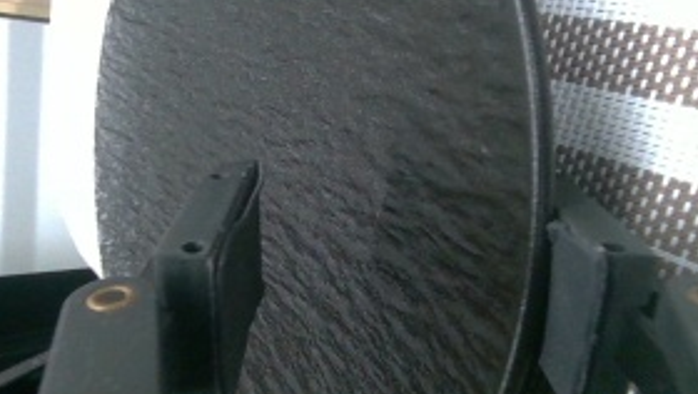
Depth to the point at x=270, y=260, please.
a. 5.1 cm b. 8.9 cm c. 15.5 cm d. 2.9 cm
c
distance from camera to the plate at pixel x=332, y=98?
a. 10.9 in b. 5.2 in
b
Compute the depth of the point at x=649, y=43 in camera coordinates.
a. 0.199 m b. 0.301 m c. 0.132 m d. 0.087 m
d
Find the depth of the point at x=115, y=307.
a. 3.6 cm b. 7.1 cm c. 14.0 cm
b
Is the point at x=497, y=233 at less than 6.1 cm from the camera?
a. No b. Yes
a
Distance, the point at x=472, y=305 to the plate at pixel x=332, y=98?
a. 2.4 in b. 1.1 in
a
